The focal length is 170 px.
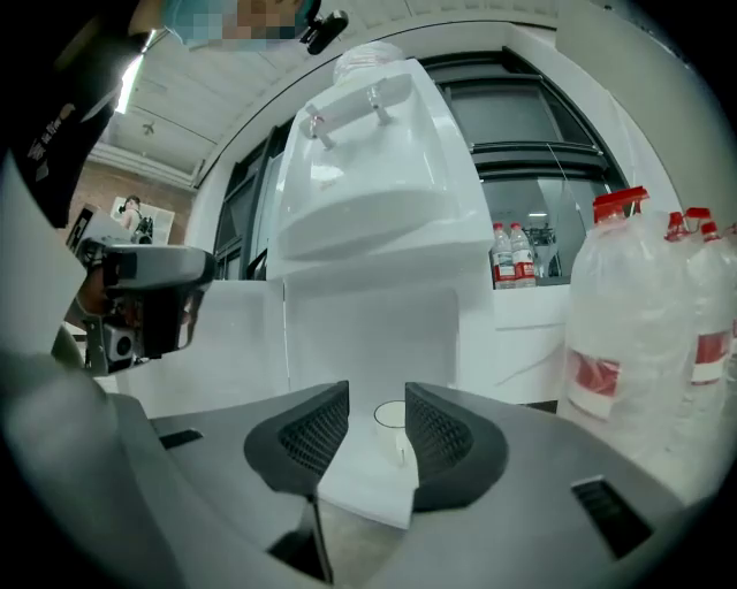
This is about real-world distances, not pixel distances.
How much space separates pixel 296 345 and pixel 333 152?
0.352 m

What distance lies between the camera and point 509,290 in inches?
16.65

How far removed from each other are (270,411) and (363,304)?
7.32 inches

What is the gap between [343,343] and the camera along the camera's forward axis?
0.252 metres

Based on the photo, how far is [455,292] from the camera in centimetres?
18.9

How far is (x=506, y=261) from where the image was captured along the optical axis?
0.448m

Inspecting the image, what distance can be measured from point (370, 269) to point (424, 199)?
0.110 metres

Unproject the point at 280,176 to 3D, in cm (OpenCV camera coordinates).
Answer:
(-17.6, -22.4, 27.8)

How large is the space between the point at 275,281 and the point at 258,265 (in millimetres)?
773

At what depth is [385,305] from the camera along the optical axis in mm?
230

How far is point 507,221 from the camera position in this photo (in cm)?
75.7

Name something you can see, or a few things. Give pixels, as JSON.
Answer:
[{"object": "small white cup", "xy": [393, 422]}]

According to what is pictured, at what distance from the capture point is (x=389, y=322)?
8.96 inches

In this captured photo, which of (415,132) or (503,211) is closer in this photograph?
(415,132)

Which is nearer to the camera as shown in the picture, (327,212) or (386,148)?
(327,212)

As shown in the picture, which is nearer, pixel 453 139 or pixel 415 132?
pixel 453 139

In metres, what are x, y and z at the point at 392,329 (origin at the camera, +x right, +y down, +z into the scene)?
(0.027, 0.049, 0.226)

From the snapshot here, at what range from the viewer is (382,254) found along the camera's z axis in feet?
0.580
